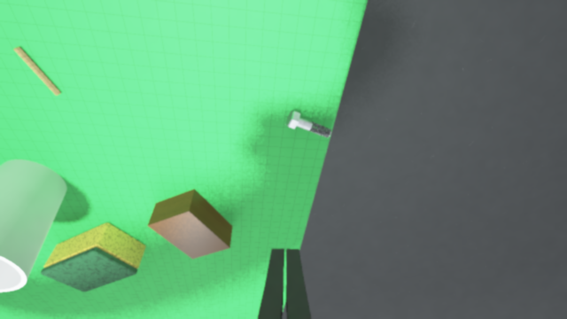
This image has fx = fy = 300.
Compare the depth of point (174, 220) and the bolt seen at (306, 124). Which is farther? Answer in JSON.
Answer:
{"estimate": "point (174, 220)"}
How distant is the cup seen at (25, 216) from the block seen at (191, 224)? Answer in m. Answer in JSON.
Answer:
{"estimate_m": 0.125}
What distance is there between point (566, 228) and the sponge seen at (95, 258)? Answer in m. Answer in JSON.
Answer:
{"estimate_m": 2.021}
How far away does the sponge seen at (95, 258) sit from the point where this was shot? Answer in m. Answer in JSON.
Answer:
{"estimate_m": 0.303}
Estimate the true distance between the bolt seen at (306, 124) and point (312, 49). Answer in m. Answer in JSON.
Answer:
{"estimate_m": 0.056}
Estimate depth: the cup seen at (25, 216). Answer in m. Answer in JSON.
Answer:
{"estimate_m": 0.230}
